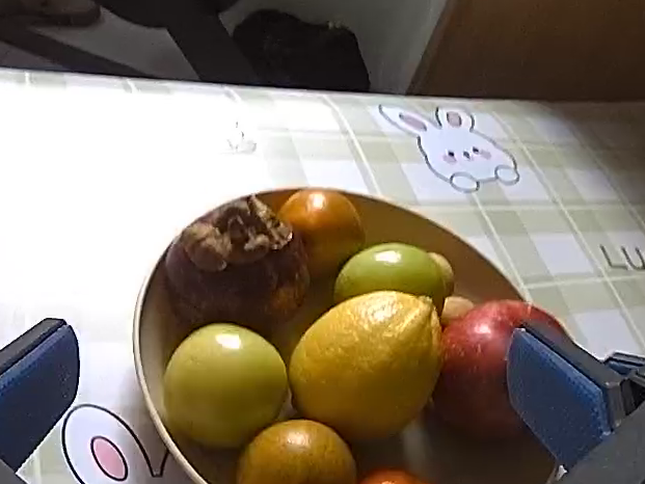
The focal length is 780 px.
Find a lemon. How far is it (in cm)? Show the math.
Location: (366, 367)
Edges: (289, 365), (439, 365)
Size in the image = 439 - 289 = 150 px
Physical size ≈ 5.7 cm
Distance = focal length × physical size / size in the image = 780 × 5.7 / 150 = 29.6 cm
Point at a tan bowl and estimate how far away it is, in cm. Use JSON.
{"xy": [504, 471], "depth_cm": 30.7}
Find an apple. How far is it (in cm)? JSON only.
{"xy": [469, 396], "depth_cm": 29.3}
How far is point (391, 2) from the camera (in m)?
1.380
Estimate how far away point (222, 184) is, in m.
0.417
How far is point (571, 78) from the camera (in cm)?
67.4
